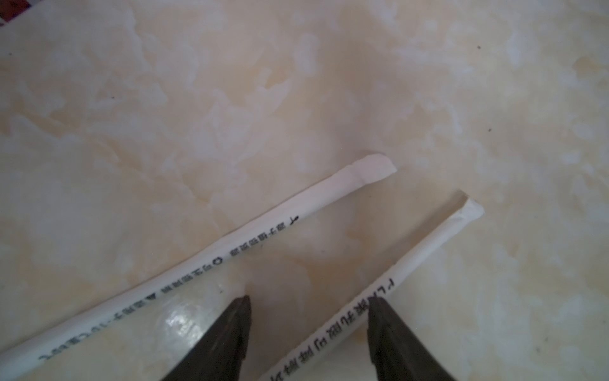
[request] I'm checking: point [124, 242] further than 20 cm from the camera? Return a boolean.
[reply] false
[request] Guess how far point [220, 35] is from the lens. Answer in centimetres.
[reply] approx. 11.0 cm
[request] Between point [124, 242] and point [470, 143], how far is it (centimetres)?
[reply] approx. 17.8 cm
